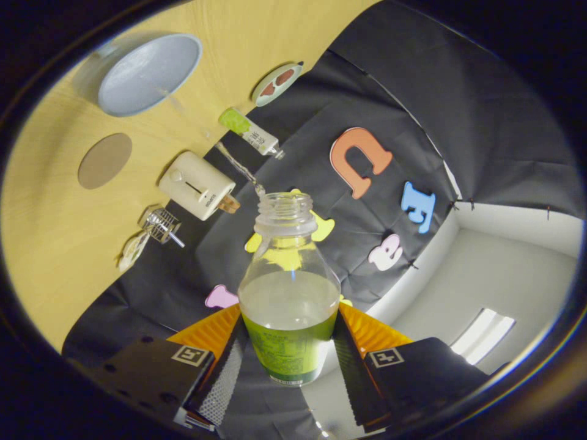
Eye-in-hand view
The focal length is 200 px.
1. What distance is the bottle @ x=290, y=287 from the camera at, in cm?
Close to 9.4 centimetres.
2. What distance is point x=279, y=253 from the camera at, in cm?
Close to 9.9 centimetres.
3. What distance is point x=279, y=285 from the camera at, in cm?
Close to 9.5 centimetres.
